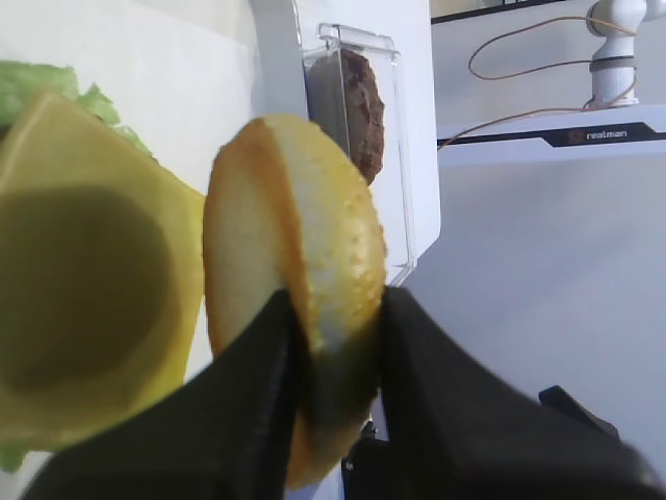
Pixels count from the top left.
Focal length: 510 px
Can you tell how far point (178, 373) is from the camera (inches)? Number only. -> 7.0
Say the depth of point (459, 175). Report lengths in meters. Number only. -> 1.701
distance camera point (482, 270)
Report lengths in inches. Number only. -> 68.3
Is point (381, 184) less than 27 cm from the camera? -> No.
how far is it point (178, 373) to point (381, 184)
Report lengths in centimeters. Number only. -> 25.3
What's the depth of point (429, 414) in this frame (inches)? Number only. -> 2.6
